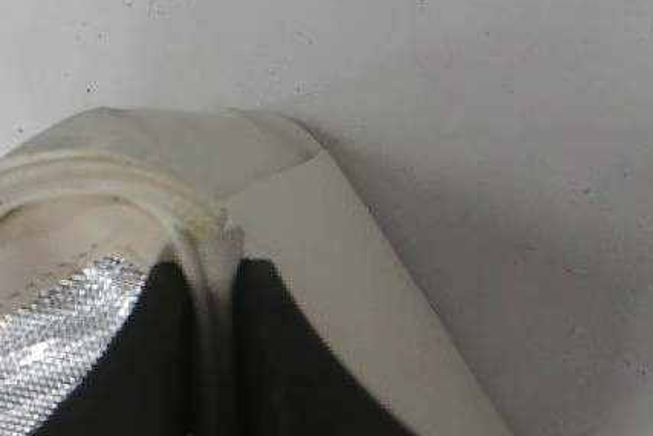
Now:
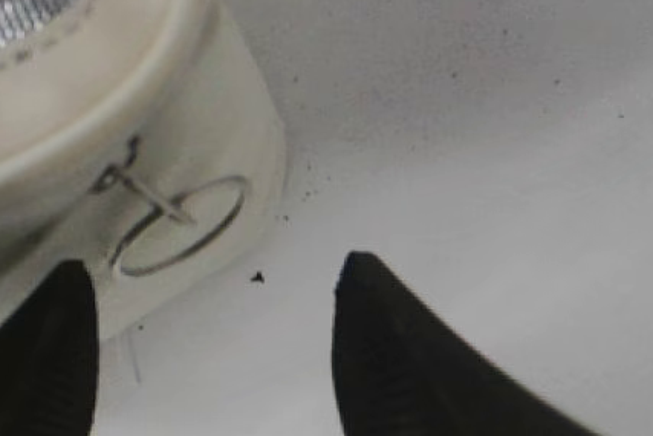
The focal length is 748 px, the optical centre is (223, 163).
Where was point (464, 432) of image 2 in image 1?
on the gripper
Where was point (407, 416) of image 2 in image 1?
on the gripper
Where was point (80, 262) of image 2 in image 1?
on the gripper
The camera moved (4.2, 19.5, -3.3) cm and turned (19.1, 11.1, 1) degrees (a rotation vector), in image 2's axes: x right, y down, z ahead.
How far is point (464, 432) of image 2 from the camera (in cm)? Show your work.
Same point in image 1: it moves with the camera, so can't triangulate
Estimated depth ≈ 7.3 cm
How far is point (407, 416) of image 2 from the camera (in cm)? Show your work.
Same point in image 1: it moves with the camera, so can't triangulate
Estimated depth ≈ 8.4 cm
